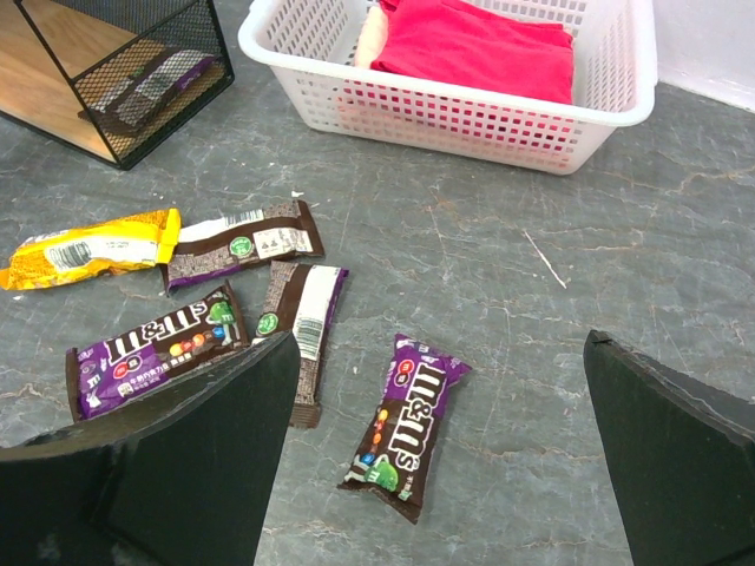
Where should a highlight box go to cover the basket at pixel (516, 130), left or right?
right
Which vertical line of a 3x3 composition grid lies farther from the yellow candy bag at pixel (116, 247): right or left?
right
